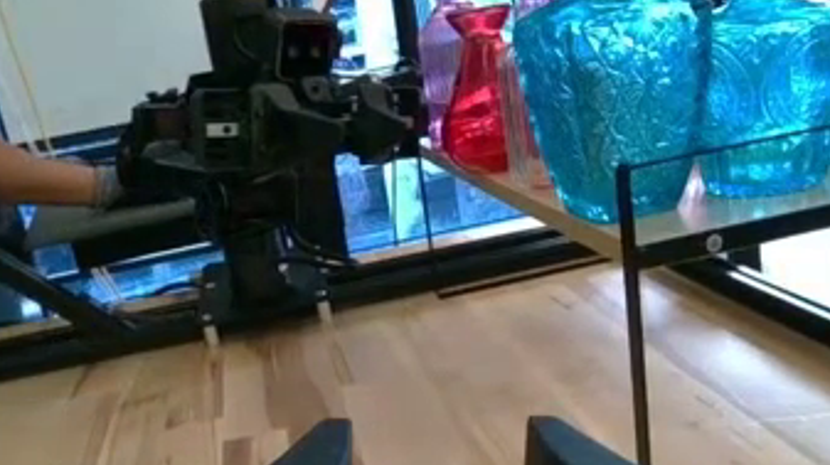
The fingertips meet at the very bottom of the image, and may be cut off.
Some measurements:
How far to go forward till I'm level with the red vase at [476, 124], in inches? Roughly is fine.
Answer:
Around 17 inches
Left or right of the claw is the red vase at [476, 124]?
Answer:
Right
